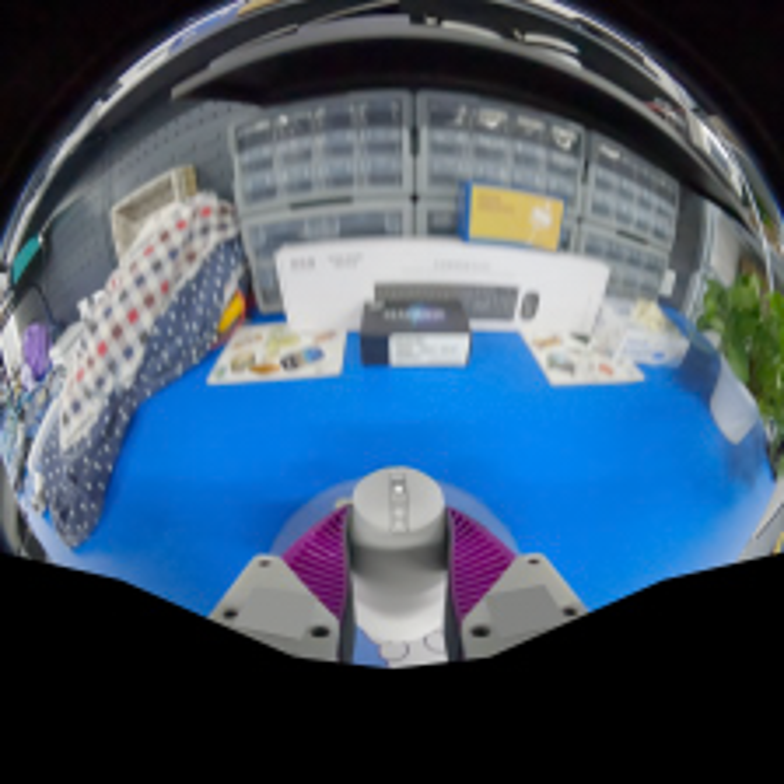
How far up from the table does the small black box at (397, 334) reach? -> It's 0.053 m tall.
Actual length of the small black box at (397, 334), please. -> I'd guess 0.137 m.
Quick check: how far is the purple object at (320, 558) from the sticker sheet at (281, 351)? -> 0.388 m
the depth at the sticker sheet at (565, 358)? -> Roughly 0.415 m from the viewpoint.
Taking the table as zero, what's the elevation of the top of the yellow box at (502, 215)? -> Its top is 0.218 m up.
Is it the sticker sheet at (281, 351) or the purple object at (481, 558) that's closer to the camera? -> The purple object is nearer.
